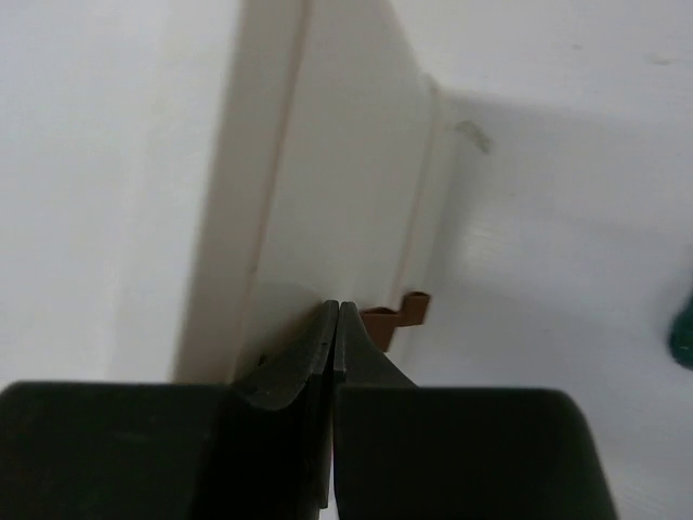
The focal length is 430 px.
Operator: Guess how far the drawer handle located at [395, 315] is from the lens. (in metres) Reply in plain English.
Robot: In this image, the depth of the drawer handle located at [395, 315] is roughly 0.221 metres.
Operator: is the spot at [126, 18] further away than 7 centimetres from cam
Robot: yes
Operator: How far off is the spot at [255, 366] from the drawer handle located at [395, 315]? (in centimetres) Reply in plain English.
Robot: Measured point to point, the drawer handle located at [395, 315] and the spot at [255, 366] are 12.0 centimetres apart.
